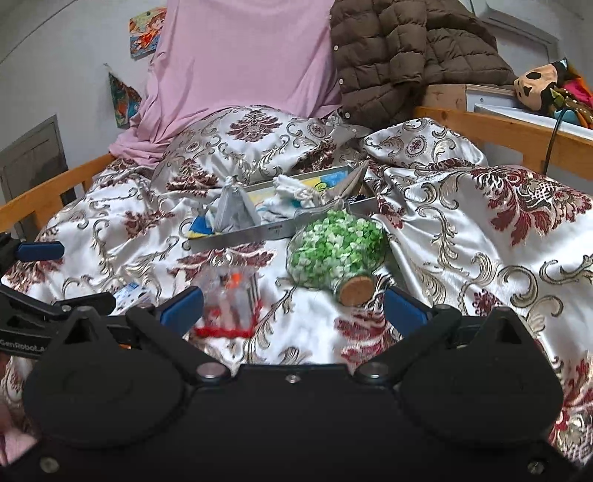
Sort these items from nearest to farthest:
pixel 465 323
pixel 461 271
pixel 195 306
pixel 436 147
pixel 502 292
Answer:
1. pixel 465 323
2. pixel 195 306
3. pixel 502 292
4. pixel 461 271
5. pixel 436 147

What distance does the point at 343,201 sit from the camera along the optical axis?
428mm

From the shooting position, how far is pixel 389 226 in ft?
1.229

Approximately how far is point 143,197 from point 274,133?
1.409 feet

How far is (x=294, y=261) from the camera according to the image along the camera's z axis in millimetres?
379

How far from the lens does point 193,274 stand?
1.355 feet

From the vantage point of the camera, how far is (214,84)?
108.9 centimetres

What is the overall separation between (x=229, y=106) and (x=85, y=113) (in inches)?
38.41

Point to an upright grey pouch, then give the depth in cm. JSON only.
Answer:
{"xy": [235, 211], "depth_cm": 47.1}

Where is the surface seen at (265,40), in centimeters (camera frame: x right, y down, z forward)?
(-13.0, -84.6, 105.1)

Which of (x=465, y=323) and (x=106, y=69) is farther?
(x=106, y=69)

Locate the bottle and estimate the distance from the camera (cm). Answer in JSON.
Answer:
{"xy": [335, 252], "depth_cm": 35.6}

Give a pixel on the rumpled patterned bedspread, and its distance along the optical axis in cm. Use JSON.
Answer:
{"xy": [463, 230], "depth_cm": 35.6}

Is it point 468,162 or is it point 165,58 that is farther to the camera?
point 165,58

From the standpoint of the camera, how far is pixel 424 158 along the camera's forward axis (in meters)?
0.566

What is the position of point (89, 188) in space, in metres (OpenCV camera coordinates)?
(-0.671, -0.125, 0.723)

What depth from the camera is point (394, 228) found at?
40.8 cm

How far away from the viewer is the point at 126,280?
15.07 inches

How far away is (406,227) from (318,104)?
94.0 cm

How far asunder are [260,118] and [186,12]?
79.4 cm
